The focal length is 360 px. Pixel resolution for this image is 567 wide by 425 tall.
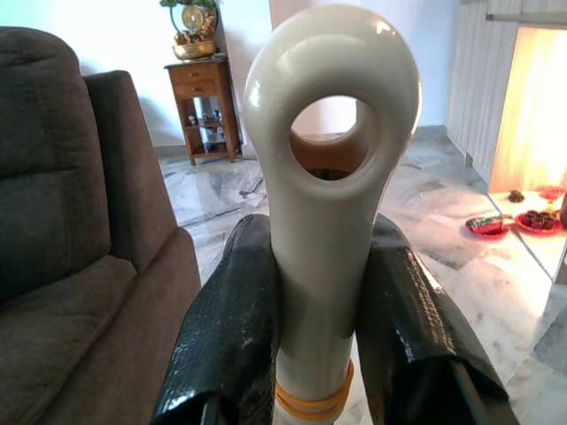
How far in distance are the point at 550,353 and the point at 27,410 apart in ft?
3.940

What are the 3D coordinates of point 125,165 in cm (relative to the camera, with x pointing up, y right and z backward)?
(10.3, -35.0, -78.4)

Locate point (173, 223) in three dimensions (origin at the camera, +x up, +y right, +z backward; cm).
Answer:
(-2.9, -28.5, -91.1)

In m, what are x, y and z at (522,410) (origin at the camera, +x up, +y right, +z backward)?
(-0.476, 0.568, -0.866)

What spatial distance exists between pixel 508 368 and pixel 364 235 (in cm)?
115.5

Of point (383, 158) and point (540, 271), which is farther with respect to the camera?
point (540, 271)

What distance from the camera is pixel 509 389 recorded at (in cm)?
92.1

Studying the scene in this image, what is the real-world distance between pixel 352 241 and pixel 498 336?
1.237m

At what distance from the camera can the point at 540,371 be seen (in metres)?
0.955

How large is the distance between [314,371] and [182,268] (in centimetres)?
85.0

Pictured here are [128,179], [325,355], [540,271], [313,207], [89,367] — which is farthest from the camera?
[540,271]

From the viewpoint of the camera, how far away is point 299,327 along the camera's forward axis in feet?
0.261

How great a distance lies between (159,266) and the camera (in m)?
0.825

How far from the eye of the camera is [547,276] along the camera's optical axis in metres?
1.265

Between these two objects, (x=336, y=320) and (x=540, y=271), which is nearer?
(x=336, y=320)

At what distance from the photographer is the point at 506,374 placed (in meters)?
0.956

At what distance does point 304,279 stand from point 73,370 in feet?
2.053

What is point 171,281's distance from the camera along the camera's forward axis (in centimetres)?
84.8

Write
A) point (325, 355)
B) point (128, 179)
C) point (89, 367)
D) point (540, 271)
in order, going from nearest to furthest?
point (325, 355) < point (89, 367) < point (128, 179) < point (540, 271)

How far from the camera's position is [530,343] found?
104.0cm

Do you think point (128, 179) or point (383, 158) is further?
point (128, 179)

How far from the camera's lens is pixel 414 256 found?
0.078 meters
